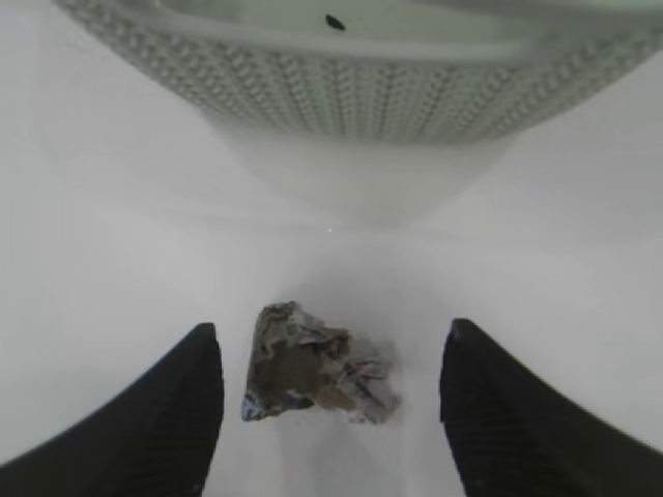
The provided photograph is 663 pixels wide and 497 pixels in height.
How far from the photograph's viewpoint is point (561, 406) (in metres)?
0.081

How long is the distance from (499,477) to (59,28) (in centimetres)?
19.5

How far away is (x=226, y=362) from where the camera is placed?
15.7 cm

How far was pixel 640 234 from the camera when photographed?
0.157 m

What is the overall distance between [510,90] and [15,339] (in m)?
0.161

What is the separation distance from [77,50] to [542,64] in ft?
0.525

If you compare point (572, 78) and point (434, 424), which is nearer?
point (572, 78)

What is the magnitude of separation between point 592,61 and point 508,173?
0.076m

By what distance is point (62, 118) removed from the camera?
17.6 centimetres

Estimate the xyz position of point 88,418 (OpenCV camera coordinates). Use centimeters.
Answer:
(-3.7, 2.9, 7.8)

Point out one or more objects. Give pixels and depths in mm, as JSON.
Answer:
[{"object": "basket wall", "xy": [363, 93], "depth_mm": 111}]

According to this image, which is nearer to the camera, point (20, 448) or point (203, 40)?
point (203, 40)

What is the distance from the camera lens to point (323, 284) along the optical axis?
160 millimetres

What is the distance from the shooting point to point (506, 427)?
0.082 m

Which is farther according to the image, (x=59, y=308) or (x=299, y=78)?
(x=59, y=308)

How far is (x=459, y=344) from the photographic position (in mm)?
102

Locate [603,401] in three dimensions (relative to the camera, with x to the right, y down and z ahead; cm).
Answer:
(7.8, 5.0, 14.8)

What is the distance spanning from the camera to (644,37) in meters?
0.083
